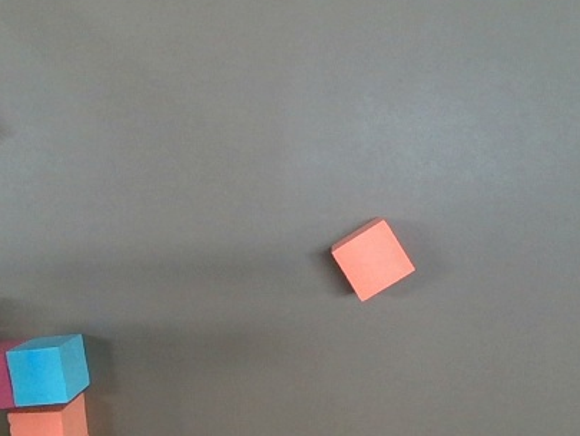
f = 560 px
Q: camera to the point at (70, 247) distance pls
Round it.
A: About 63 centimetres from the camera.
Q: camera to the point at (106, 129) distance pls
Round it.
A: About 62 centimetres from the camera.
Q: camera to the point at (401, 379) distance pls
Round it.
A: About 61 centimetres from the camera.
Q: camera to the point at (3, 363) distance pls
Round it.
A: About 57 centimetres from the camera.
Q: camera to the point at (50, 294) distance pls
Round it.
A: About 63 centimetres from the camera.
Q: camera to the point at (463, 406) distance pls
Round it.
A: About 61 centimetres from the camera.
